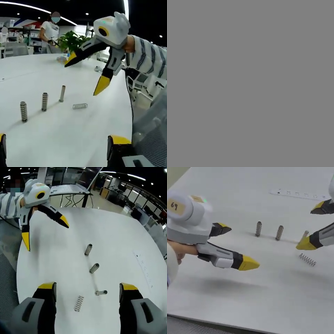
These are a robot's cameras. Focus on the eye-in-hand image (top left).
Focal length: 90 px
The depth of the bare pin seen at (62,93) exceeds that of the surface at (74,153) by 14.6 cm.
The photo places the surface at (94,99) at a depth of 39.0 cm.
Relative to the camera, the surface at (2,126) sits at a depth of 14.1 cm.
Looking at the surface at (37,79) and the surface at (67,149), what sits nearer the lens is the surface at (67,149).
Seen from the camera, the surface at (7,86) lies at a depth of 29.9 cm.
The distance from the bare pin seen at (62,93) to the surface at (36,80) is 19.6 cm.
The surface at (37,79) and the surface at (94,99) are 29.0 cm apart.
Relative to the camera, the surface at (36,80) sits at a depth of 41.1 cm.
